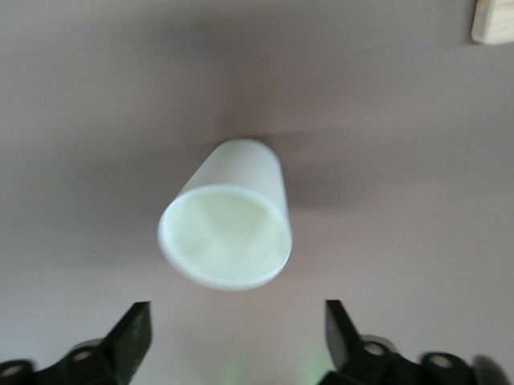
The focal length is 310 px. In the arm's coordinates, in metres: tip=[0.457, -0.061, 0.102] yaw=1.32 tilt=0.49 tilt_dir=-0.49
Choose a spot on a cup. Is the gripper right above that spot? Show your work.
Cup: at (233, 254)
Where the gripper would land: (247, 258)
Gap right in the picture ≈ -0.009 m
Gap up in the picture ≈ 0.000 m
Picture right, in the arm's axes = (cos(yaw), sin(yaw)) = (cos(1.32), sin(1.32)) = (0.248, 0.969)
Picture up, in the arm's axes = (-sin(yaw), cos(yaw)) = (-0.969, 0.248)
Move = gap right × picture right + gap up × picture up = -0.009 × (0.248, 0.969) + 0.000 × (-0.969, 0.248) = (-0.002, -0.009) m
Target = tip + move = (0.457, -0.061) + (-0.002, -0.009) = (0.455, -0.070) m
Length of the move = √((-0.002)² + (-0.009)²) = 0.009 m
Lined up (within 0.02 m)? 0.009 < 0.02, so yes
